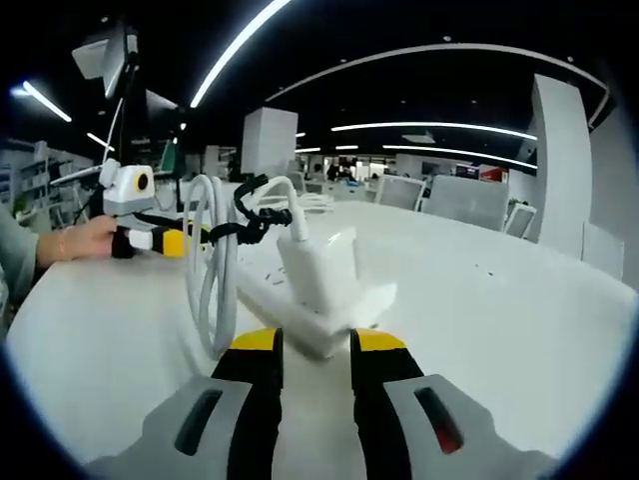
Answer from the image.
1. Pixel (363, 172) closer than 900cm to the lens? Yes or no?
Yes.
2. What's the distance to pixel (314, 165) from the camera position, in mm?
4971
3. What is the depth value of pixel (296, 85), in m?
3.203
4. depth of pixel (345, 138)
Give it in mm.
4765
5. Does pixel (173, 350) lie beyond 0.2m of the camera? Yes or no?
No.
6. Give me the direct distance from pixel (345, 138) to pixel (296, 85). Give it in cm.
195.2
